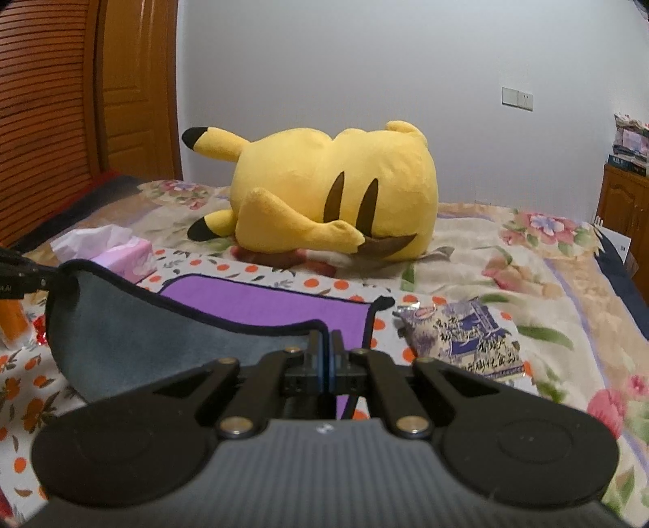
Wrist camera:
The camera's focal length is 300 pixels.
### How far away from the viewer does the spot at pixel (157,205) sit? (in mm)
746 mm

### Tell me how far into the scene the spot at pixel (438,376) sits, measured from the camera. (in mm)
75 mm

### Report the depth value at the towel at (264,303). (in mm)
369 mm

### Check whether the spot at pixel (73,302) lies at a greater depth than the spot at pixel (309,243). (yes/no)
no

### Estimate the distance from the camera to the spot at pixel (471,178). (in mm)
1337 mm

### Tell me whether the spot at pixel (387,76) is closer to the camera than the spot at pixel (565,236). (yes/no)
no

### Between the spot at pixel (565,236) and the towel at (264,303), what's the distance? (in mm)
731 mm

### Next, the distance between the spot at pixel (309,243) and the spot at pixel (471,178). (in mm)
1232 mm

